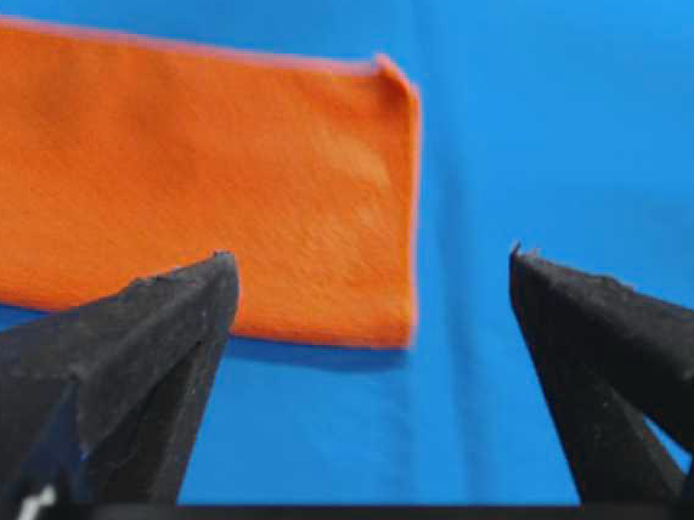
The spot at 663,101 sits 42.9cm from the camera.
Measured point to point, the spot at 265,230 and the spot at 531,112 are 16.4cm apart.
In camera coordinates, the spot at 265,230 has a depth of 34.1cm.
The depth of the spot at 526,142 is 39.8cm.
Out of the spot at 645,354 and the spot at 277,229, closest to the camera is the spot at 645,354.
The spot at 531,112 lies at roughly 40.9cm from the camera.
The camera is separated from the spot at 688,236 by 38.2cm.
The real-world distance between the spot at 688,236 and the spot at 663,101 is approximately 9.0cm.
